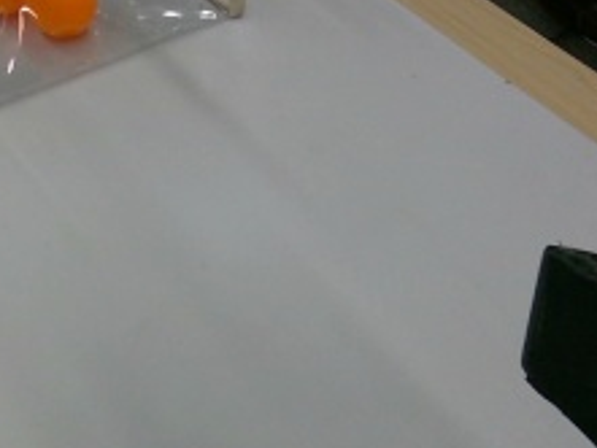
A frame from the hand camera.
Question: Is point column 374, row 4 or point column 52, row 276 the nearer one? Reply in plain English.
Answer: Point column 52, row 276 is nearer.

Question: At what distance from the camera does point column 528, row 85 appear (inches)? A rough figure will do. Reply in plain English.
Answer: I'd estimate 17 inches.

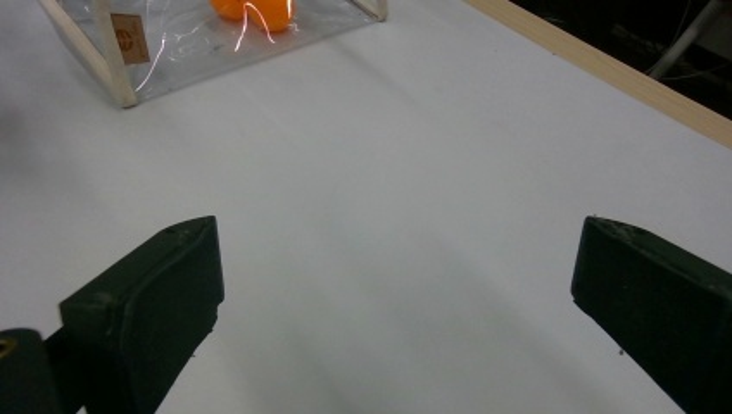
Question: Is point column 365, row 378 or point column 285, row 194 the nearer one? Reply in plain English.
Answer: Point column 365, row 378 is nearer.

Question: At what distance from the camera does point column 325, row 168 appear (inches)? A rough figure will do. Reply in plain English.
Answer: I'd estimate 10 inches.

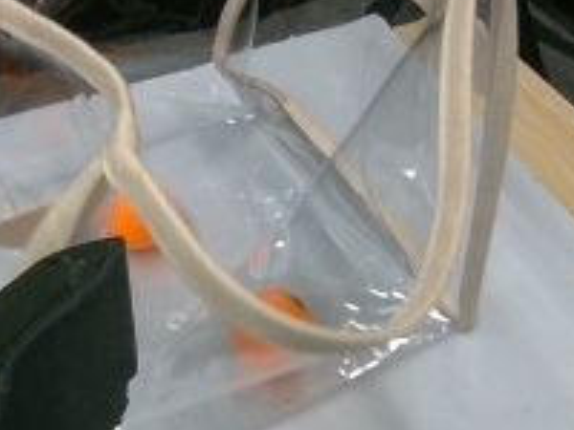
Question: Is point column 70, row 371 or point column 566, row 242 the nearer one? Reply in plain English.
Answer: Point column 70, row 371 is nearer.

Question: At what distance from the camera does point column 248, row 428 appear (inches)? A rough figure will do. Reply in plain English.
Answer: I'd estimate 12 inches.

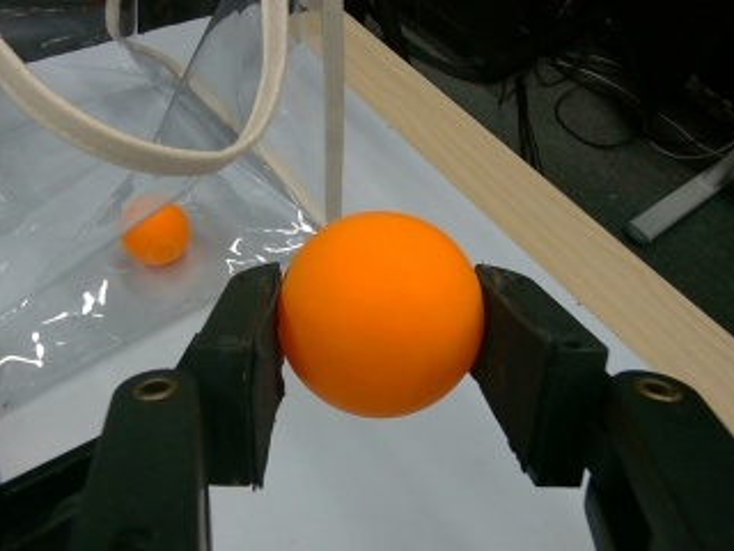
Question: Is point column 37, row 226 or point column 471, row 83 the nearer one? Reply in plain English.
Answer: Point column 37, row 226 is nearer.

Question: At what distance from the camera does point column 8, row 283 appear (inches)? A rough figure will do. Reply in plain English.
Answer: I'd estimate 11 inches.

